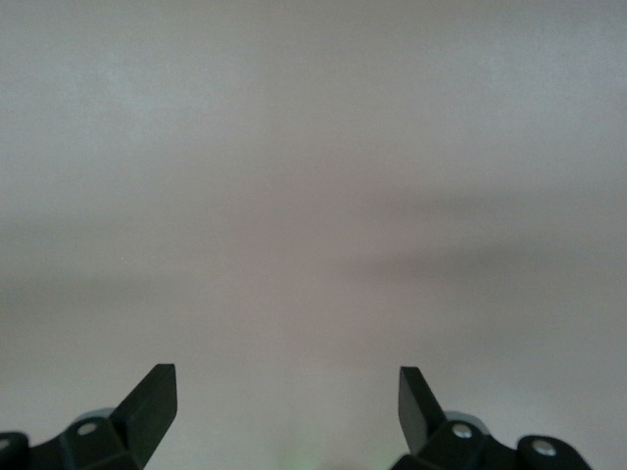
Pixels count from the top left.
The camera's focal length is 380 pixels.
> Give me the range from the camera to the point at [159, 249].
21.2 inches.
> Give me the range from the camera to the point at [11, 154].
19.7 inches.
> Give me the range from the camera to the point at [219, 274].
21.7 inches.
